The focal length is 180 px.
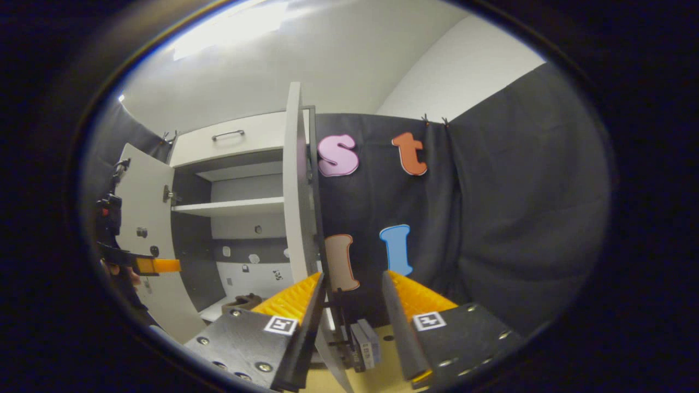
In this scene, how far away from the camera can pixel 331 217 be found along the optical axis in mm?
676

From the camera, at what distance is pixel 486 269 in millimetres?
559

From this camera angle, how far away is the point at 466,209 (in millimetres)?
715

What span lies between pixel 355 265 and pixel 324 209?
0.920 ft

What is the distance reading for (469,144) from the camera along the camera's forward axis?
27.06 inches

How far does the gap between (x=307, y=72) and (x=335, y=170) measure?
1.61m

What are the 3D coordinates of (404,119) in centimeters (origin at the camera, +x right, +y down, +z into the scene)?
(30.8, -52.0, 86.2)

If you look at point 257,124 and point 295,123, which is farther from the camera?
point 257,124

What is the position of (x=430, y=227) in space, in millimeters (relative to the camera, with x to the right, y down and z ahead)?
(354, 136, 714)

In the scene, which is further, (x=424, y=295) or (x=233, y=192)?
(x=233, y=192)

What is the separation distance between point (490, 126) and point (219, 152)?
41.12 inches

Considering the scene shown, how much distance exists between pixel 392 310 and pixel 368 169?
0.68 m

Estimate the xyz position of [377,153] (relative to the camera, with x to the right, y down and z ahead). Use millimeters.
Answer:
(120, -243, 753)

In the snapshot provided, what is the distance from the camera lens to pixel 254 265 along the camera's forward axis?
0.62 metres

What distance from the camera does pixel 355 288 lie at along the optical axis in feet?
2.06

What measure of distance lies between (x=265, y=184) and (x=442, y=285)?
97.9 cm

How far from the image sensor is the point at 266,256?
2.086 ft

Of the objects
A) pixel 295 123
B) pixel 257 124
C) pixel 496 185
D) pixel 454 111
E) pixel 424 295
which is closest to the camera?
pixel 424 295

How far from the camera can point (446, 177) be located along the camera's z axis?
756mm

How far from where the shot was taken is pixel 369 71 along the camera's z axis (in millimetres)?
1474

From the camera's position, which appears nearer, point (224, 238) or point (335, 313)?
point (335, 313)

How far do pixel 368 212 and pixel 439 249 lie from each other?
38.4 cm

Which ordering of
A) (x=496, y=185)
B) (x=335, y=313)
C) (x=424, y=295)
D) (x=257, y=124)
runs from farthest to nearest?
(x=496, y=185), (x=257, y=124), (x=335, y=313), (x=424, y=295)
